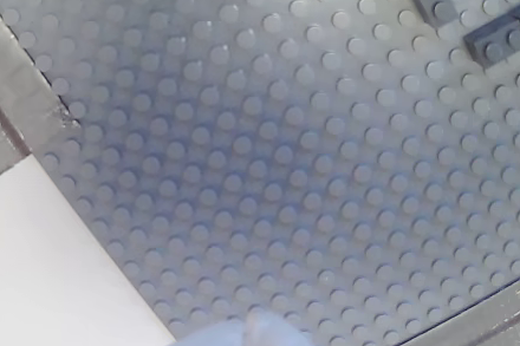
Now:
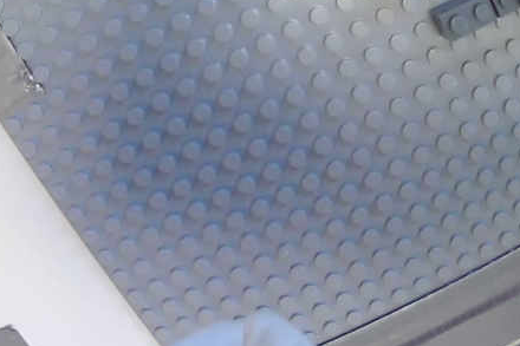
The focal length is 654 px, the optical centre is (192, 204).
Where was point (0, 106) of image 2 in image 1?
[36, 144]
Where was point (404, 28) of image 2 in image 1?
[439, 55]
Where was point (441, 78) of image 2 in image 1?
[475, 103]
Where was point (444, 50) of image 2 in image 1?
[478, 75]
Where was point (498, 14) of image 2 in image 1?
out of view
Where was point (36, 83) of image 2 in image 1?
[72, 118]
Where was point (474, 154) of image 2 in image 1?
[506, 175]
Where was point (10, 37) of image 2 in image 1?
[43, 72]
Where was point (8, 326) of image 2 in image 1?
out of view
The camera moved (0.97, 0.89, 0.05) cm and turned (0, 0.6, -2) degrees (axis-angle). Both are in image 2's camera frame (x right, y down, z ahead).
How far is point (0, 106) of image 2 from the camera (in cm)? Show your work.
Match in image 1: (36, 144)
Lens distortion: too large to triangulate
Depth by eye: about 17.4 cm
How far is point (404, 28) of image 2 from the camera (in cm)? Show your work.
Match in image 1: (439, 55)
Lens distortion: too large to triangulate
Depth by eye: about 15.8 cm
